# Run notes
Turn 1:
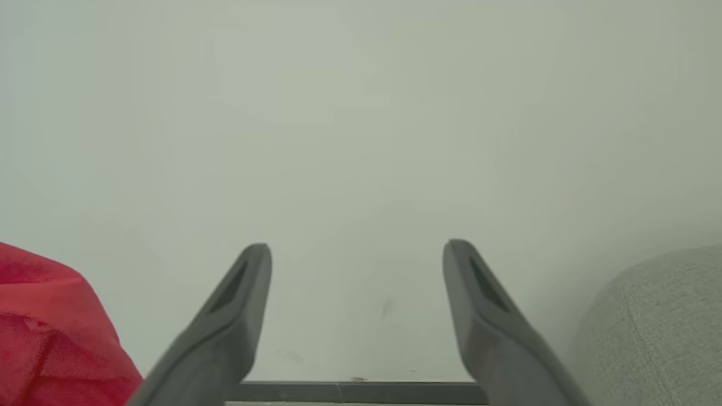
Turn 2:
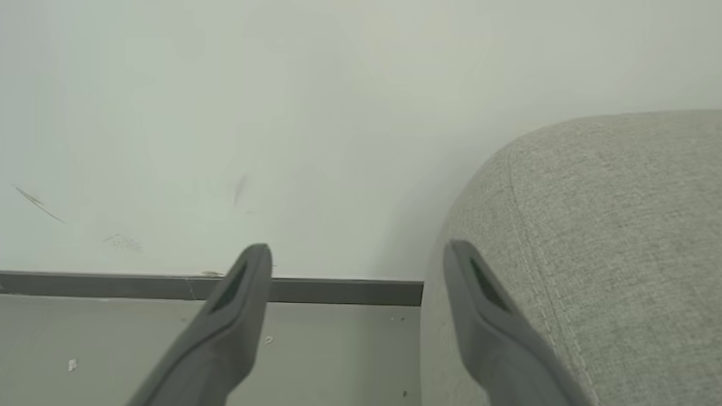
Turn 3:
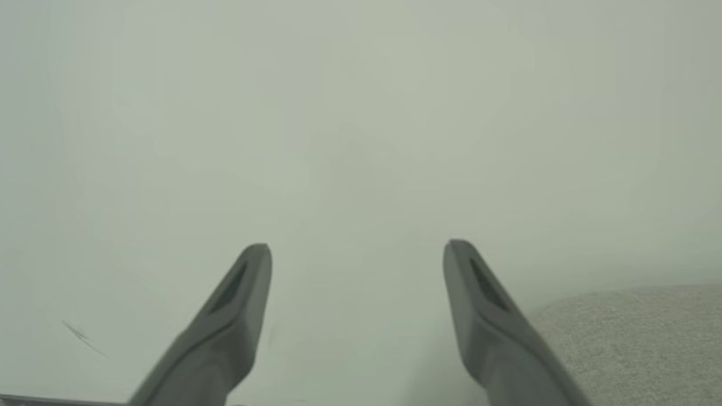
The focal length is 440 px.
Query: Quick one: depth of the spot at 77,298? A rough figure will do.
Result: 477 mm
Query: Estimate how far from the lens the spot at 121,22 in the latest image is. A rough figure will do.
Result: 337 mm
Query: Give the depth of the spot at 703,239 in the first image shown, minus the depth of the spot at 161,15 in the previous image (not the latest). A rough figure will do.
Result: 98 mm
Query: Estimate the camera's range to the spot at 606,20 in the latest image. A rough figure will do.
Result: 312 mm
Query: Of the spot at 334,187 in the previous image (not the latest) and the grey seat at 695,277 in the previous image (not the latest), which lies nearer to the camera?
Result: The grey seat at 695,277 in the previous image (not the latest)
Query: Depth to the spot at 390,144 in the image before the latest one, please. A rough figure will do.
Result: 417 mm
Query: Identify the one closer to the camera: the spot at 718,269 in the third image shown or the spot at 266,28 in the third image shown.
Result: The spot at 266,28 in the third image shown
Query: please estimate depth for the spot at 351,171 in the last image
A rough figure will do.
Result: 380 mm
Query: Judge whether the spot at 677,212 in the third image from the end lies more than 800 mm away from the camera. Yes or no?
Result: No
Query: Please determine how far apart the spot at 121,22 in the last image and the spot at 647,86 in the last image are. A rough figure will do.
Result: 395 mm
